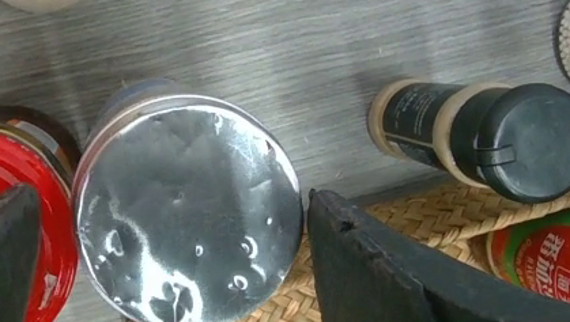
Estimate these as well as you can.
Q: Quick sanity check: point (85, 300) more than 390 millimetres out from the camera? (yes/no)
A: no
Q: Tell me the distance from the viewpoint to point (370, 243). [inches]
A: It's 4.2 inches away.
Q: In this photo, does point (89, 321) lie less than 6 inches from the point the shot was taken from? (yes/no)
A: no
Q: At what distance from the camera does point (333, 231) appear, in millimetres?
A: The depth is 124 millimetres.
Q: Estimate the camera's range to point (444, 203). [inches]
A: Around 11.4 inches.
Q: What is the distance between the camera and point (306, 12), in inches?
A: It's roughly 11.4 inches from the lens.
